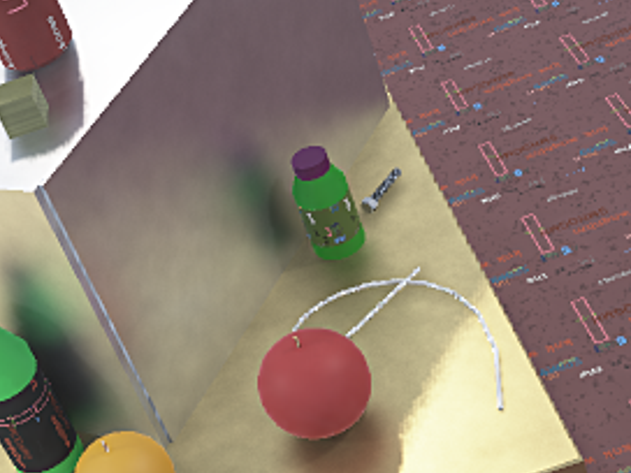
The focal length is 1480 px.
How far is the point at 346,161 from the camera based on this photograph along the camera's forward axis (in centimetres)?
137.3

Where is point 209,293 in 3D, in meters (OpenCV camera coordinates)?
(-0.084, 0.046, 1.196)

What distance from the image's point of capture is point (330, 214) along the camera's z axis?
4.115 feet

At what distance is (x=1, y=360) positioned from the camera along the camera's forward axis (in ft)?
3.608

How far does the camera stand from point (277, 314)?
1.252 metres

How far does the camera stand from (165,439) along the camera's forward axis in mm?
1165

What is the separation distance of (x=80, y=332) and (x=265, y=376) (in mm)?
142

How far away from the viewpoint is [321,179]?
4.073 feet

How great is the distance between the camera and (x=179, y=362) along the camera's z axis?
3.829ft

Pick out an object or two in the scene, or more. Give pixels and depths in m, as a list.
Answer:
- bottle (15, 397): 1.113 m
- cube (22, 105): 1.049 m

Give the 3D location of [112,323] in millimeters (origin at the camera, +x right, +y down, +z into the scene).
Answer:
(-149, 64, 1087)

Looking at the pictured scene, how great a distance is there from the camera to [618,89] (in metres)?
2.448
